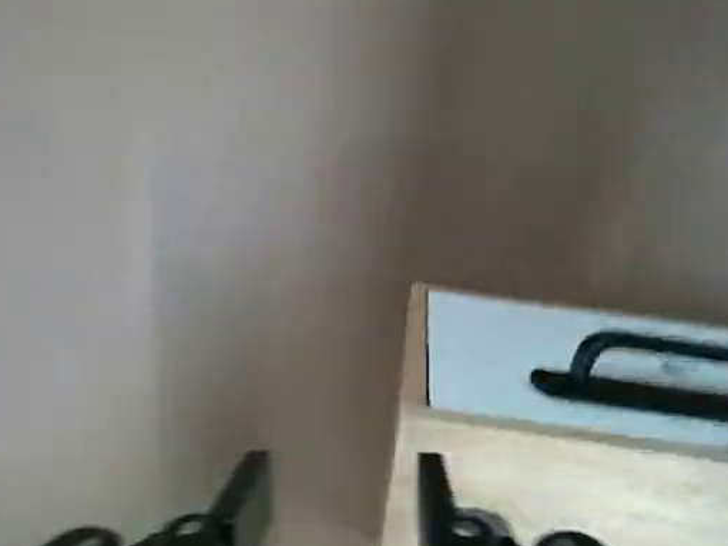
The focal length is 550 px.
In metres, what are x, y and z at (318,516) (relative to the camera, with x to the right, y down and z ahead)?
(-0.042, 0.227, 0.502)

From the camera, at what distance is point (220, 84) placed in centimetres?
41.3

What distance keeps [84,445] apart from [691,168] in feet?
1.840

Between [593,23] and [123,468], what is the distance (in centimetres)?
53.7

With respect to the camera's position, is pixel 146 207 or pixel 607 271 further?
pixel 146 207

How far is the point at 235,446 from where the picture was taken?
493 millimetres

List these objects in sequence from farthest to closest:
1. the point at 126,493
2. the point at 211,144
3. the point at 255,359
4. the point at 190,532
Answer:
the point at 126,493 → the point at 255,359 → the point at 211,144 → the point at 190,532

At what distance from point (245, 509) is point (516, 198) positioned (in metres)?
0.338

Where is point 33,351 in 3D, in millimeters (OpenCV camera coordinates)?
(-295, 70, 492)

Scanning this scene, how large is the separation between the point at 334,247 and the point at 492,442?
0.764ft

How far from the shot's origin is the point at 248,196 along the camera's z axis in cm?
43.2

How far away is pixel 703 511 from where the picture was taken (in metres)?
0.234

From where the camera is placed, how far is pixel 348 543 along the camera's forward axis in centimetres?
50.7

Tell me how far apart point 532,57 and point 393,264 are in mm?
176

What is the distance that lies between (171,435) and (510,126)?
1.280 feet

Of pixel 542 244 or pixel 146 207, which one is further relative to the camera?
pixel 146 207

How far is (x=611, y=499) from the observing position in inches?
9.35

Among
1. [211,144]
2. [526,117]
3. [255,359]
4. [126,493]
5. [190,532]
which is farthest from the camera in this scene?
[126,493]

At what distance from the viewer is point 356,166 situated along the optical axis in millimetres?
416

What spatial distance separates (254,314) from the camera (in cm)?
45.7

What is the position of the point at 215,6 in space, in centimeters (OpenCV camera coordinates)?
(-10.5, -18.8, 40.0)

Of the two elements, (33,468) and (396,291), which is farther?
(33,468)

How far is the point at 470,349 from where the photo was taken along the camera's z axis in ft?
1.025
